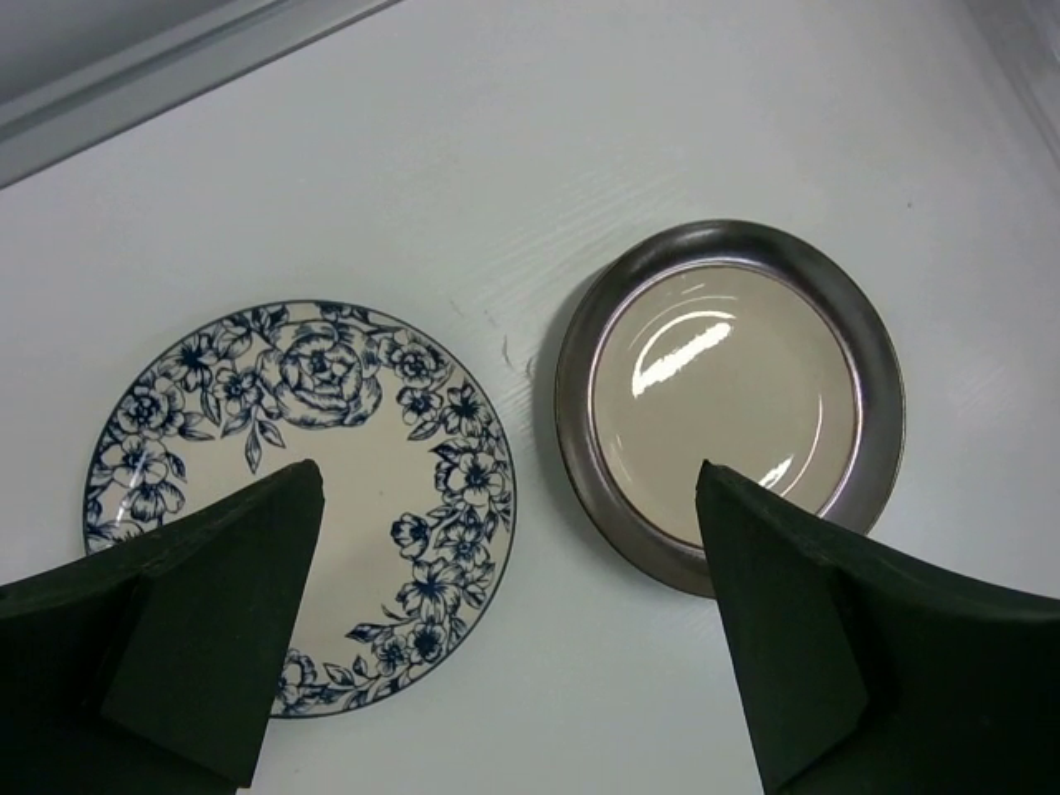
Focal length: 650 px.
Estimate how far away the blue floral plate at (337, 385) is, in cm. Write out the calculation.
Actual size ~ 21.5 cm
Edges: (161, 356), (470, 629)
Size in the image = sqrt((470 - 161)**2 + (629 - 356)**2) = 412 px
Distance = focal length * actual size / size in the image = 650 * 21.5 / 412 = 33.9 cm
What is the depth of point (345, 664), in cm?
33.8
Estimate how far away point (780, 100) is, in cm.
43.6
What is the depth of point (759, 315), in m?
0.41
